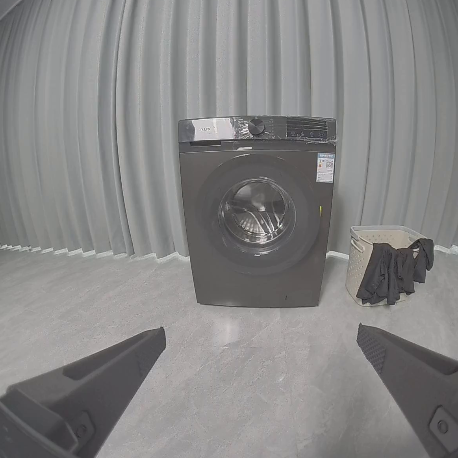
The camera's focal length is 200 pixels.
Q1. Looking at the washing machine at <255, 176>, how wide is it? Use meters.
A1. It measures about 0.584 meters.

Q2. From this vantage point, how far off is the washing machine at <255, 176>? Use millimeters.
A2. Roughly 738 millimeters.

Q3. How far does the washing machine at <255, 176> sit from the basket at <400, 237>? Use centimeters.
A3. Looks like 91.4 centimeters.

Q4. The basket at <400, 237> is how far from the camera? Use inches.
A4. Somewhere near 40.7 inches.

